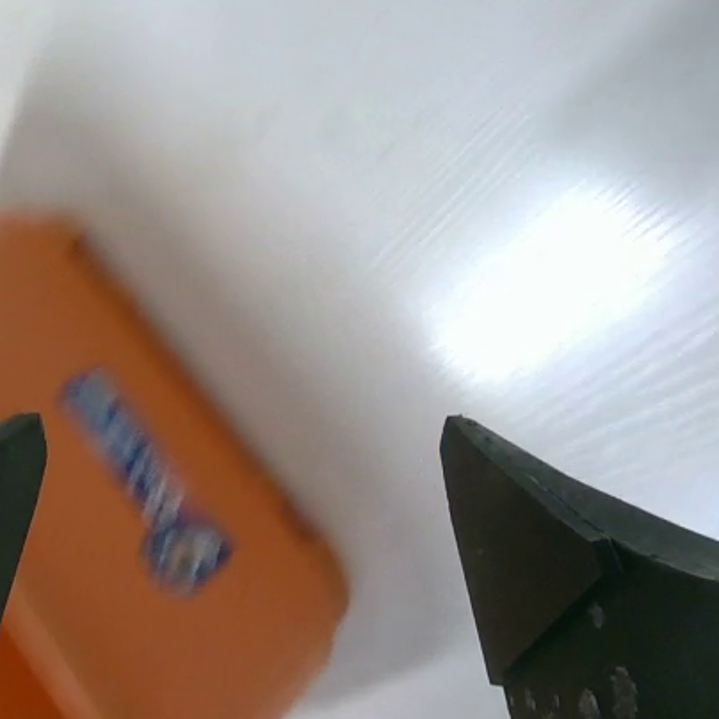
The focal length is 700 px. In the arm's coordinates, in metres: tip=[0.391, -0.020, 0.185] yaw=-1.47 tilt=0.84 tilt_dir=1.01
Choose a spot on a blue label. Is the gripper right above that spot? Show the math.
Blue label: at (185, 549)
Going straight down, the gripper lands at: (544, 267)
Offset right in the image ≈ -0.116 m
Offset up in the image ≈ -0.141 m
Image right, in the arm's axes = (cos(yaw), sin(yaw)) = (cos(-1.47), sin(-1.47)) = (0.101, -0.995)
Image up, in the arm's axes = (-sin(yaw), cos(yaw)) = (0.995, 0.101)
Move = offset right × image right + offset up × image up = -0.116 × (0.101, -0.995) + (-0.141) × (0.995, 0.101) = (-0.152, 0.101) m
New position = tip + move = (0.391, -0.020) + (-0.152, 0.101) = (0.239, 0.081) m
Length of the move = √((-0.152)² + 0.101²) = 0.182 m
Lined up (within 0.02 m)? 0.182 ≥ 0.02, so no
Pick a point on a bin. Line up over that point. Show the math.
Bin: at (177, 602)
Going straight down, the gripper lands at: (544, 267)
Offset right in the image ≈ -0.100 m
Offset up in the image ≈ -0.151 m
Image right, in the arm's axes = (cos(yaw), sin(yaw)) = (cos(-1.47), sin(-1.47)) = (0.101, -0.995)
Image up, in the arm's axes = (-sin(yaw), cos(yaw)) = (0.995, 0.101)
Move = offset right × image right + offset up × image up = -0.100 × (0.101, -0.995) + (-0.151) × (0.995, 0.101) = (-0.160, 0.084) m
New position = tip + move = (0.391, -0.020) + (-0.160, 0.084) = (0.231, 0.064) m
Length of the move = √((-0.160)² + 0.084²) = 0.181 m
Lined up to begin with (within 0.02 m)? 0.181 ≥ 0.02, so no
